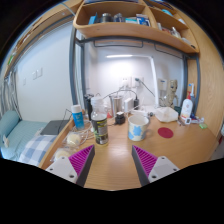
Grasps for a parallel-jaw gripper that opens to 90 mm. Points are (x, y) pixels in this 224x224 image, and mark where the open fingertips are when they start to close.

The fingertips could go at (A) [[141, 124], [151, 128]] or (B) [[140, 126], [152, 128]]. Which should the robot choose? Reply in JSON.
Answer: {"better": "B", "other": "slips"}

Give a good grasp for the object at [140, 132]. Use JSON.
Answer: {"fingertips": [[126, 128], [148, 129]]}

